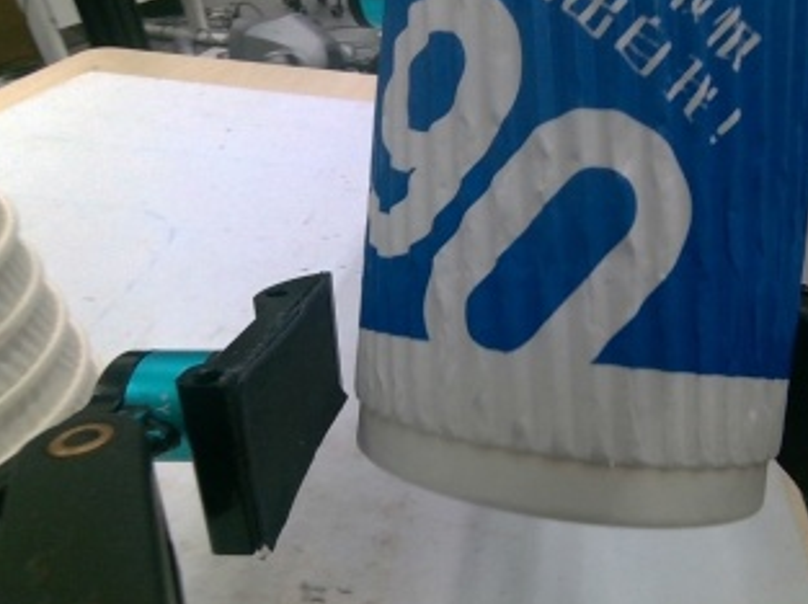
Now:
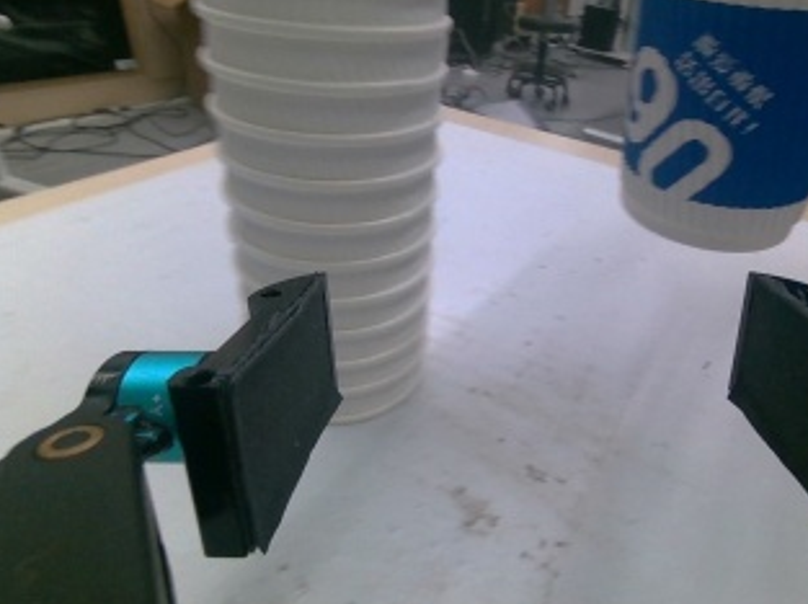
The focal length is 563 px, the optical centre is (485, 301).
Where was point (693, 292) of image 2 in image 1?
hidden
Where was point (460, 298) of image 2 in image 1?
[199, 348]
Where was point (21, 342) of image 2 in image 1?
out of view
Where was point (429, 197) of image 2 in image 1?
[17, 305]
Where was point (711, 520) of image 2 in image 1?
[528, 573]
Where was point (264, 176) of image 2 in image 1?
out of view
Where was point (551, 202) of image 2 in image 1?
[311, 171]
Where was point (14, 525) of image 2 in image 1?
on the gripper
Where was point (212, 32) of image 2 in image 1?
out of view
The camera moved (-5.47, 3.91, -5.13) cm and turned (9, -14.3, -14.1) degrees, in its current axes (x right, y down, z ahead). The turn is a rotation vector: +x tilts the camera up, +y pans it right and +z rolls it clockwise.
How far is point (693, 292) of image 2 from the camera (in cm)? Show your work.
In image 1: hidden, so can't triangulate
Estimated depth ≈ 35.4 cm
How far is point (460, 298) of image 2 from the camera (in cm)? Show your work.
In image 1: (199, 348)
Lens distortion: small
With the camera's turn undone = (199, 348) rotated by (-9, 14.3, 14.1) degrees = (342, 380)
Parallax in x = 342 − 460 = -118 px
Pixels from centre = 342 − 485 = -143 px
Depth = (focal length × move right − pixels from centre × move ahead) / parallax = (563 × (-5.47) − (-143) × (-5.13)) / (-118) = (-3079.61 − 733.59) / (-118) = -3813.2 / (-118) = 32.3 cm
